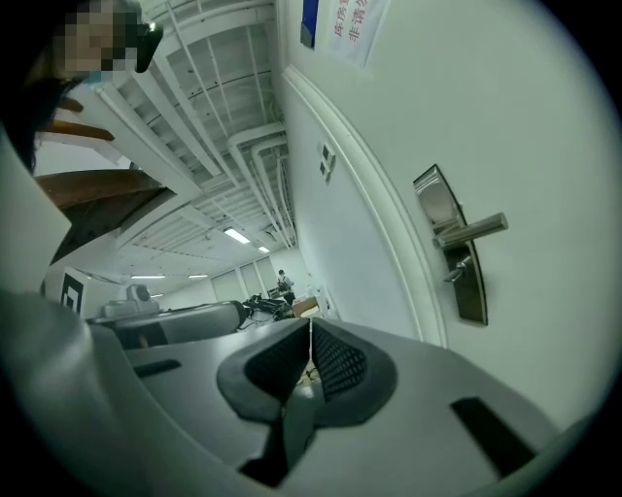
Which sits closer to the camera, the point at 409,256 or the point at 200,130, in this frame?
The point at 409,256
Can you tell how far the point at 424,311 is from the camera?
33.7 centimeters
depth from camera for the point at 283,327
8.7 centimeters
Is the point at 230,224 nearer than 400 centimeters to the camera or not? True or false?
True
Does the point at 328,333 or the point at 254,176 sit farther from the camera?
The point at 254,176
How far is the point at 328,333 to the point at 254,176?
195.8 centimeters
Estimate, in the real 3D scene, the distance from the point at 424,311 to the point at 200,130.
165.4 centimeters
